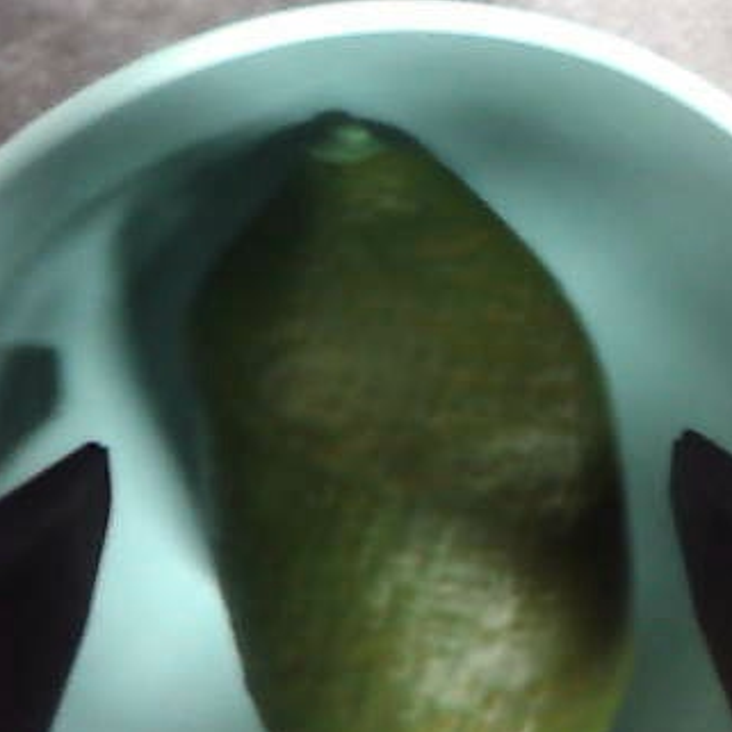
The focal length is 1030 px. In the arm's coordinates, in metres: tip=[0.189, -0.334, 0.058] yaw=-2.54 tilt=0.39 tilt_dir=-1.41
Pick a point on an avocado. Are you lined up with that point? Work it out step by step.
Avocado: pixel (413, 448)
Spot straight below the gripper: (403, 466)
Error right in the image ≈ -0.002 m
Error up in the image ≈ 0.006 m
Image right, in the arm's axes = (cos(yaw), sin(yaw)) = (cos(-2.54), sin(-2.54)) = (-0.824, -0.566)
Image up, in the arm's axes = (-sin(yaw), cos(yaw)) = (0.566, -0.824)
Move = error right · image right + error up · image up = -0.002 · (-0.824, -0.566) + 0.006 · (0.566, -0.824) = (0.005, -0.004) m
Goal = tip + move = (0.189, -0.334) + (0.005, -0.004) = (0.194, -0.338) m
Distance to move = √(0.005² + (-0.004)²) = 0.006 m
Lined up (within 0.02 m)? 0.006 < 0.02, so yes
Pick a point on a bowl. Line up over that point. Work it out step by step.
Bowl: pixel (721, 288)
Spot straight below the gripper: (403, 466)
Error right in the image ≈ 0.042 m
Error up in the image ≈ 0.020 m
Image right, in the arm's axes = (cos(yaw), sin(yaw)) = (cos(-2.54), sin(-2.54)) = (-0.824, -0.566)
Image up, in the arm's axes = (-sin(yaw), cos(yaw)) = (0.566, -0.824)
Move = error right · image right + error up · image up = 0.042 · (-0.824, -0.566) + 0.020 · (0.566, -0.824) = (-0.023, -0.040) m
Goal = tip + move = (0.189, -0.334) + (-0.023, -0.040) = (0.166, -0.374) m
Distance to move = √((-0.023)² + (-0.040)²) = 0.046 m
Lined up before the move (within 0.02 m)? 0.046 ≥ 0.02, so no
